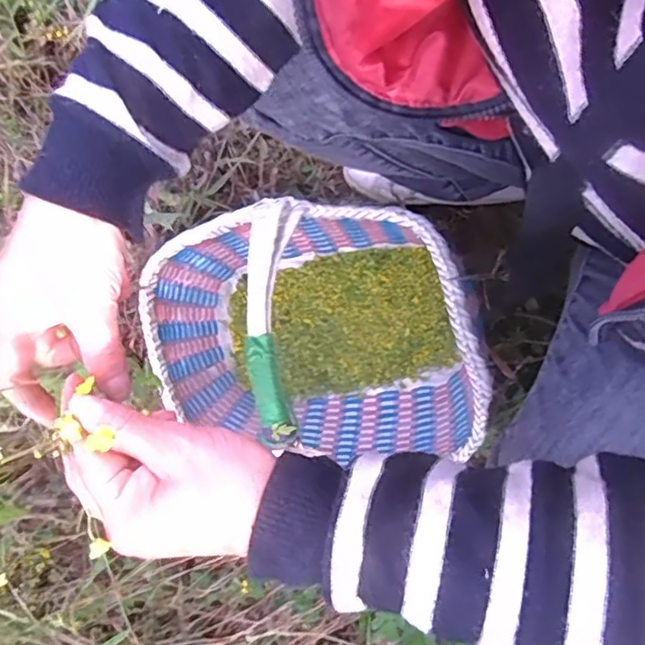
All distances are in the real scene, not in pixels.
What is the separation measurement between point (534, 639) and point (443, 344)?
0.452 m

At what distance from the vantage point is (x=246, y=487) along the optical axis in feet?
0.813

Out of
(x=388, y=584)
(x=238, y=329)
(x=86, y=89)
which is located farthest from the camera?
(x=238, y=329)

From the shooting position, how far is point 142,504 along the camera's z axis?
9.61 inches

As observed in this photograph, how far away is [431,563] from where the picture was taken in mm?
235

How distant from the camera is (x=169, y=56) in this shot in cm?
26.9

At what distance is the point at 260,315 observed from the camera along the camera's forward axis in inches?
18.41

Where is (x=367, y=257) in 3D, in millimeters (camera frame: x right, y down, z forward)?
(49, -71, 658)

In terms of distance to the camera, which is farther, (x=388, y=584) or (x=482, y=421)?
(x=482, y=421)

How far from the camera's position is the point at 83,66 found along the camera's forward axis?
0.261m

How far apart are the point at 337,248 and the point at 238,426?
0.739 ft

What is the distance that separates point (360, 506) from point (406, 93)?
0.204 metres

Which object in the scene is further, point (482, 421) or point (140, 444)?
point (482, 421)

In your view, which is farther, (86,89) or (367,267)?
(367,267)

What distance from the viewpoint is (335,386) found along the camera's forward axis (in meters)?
0.694

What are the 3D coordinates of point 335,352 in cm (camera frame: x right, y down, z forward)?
(1.5, 3.4, 67.6)

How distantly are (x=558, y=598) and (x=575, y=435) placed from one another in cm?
11.9

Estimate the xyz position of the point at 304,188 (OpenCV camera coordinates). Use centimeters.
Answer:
(-2.1, -16.0, 71.0)

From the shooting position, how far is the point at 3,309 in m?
0.282

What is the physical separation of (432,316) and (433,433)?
13.2 centimetres

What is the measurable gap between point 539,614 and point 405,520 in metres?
0.059

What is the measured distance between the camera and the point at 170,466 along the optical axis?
249 millimetres

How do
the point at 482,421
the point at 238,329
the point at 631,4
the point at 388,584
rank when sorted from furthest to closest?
the point at 238,329 > the point at 482,421 > the point at 388,584 > the point at 631,4
